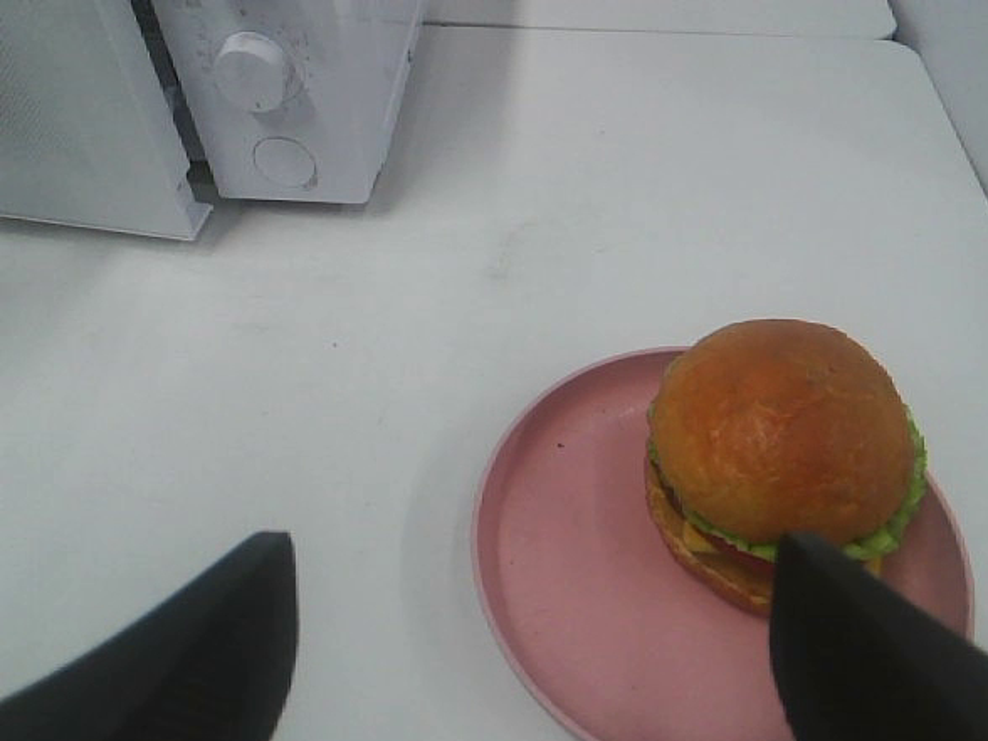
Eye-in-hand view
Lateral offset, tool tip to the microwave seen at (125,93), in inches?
Something like 8.4in left.
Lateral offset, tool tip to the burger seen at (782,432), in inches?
Something like 3.5in right.
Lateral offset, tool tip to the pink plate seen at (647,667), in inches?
Something like 1.9in right.
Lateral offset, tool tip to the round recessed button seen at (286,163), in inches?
Something like 5.5in left.
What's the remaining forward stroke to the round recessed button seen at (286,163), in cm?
Around 40.5cm forward.
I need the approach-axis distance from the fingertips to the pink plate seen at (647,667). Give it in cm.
17.5cm ahead.
